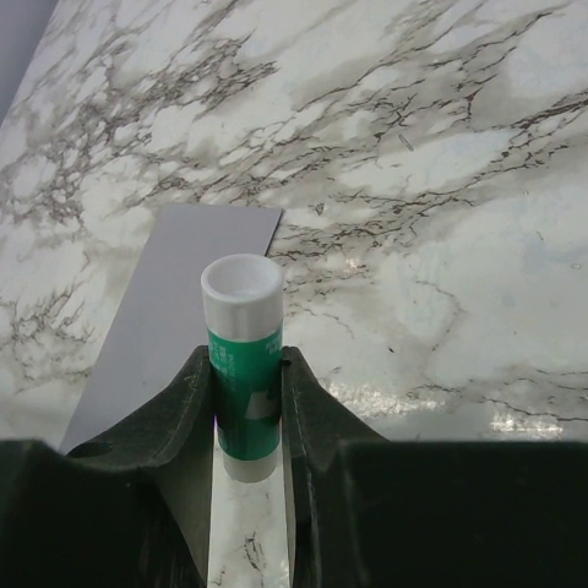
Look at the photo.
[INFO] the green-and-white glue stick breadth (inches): 0.7
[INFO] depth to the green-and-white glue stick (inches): 4.5
